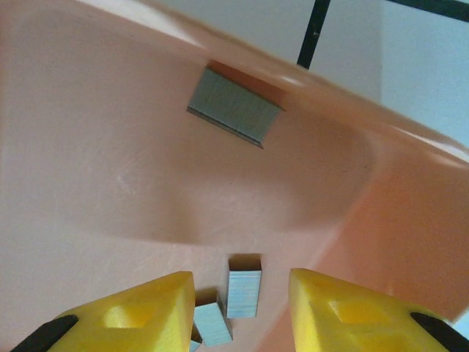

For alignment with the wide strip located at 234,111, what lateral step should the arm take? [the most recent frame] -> left by 0.2 centimetres
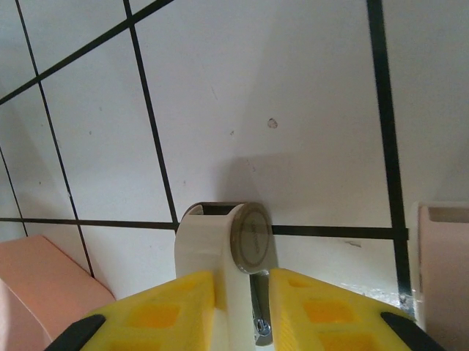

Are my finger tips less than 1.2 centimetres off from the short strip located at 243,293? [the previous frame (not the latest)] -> no
